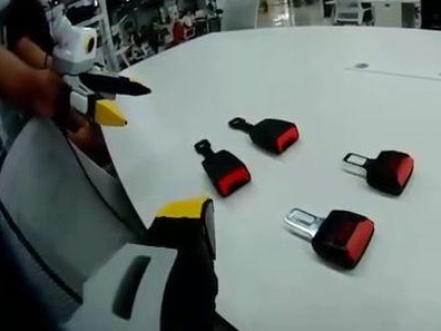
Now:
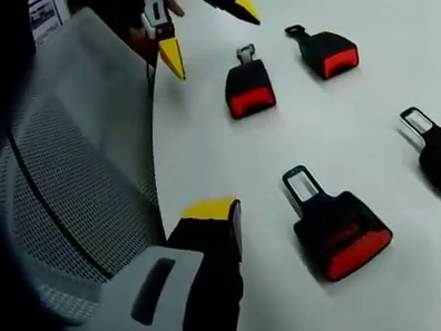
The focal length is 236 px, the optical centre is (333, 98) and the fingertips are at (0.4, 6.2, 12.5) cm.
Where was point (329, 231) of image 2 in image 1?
[336, 232]
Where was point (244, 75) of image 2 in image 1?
[219, 163]
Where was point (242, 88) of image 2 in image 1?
[224, 172]
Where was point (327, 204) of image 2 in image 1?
[326, 219]
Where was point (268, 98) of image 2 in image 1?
[246, 175]
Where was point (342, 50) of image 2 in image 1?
[287, 129]
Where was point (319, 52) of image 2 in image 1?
[270, 135]
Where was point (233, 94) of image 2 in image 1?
[219, 178]
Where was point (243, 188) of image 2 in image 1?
[257, 240]
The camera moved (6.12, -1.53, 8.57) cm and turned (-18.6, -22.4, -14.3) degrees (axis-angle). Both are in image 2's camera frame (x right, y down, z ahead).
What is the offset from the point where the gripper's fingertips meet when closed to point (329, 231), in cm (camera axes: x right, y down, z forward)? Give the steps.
In image 1: (336, 232)
Lens distortion: too large to triangulate
Depth by eye ≈ 12.3 cm
Right of the camera ≈ -0.3 cm
Down from the camera ≈ 7.9 cm
From the fingertips = (right, down, depth) - fingertips = (-0.3, 7.9, 12.3) - (0.4, 6.2, 12.5) = (-0.7, 1.7, -0.2) cm
Is that point where the fingertips would close? maybe
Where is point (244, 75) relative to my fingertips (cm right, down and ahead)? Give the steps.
In image 1: (219, 163)
Lens distortion: too large to triangulate
Depth by eye ≈ 25.0 cm
Right of the camera ≈ -10.0 cm
Down from the camera ≈ -2.6 cm
From the fingertips = (right, down, depth) - fingertips = (-10.0, -2.6, 25.0) - (0.4, 6.2, 12.5) = (-10.4, -8.8, 12.5) cm
Is that point where the fingertips would close? no
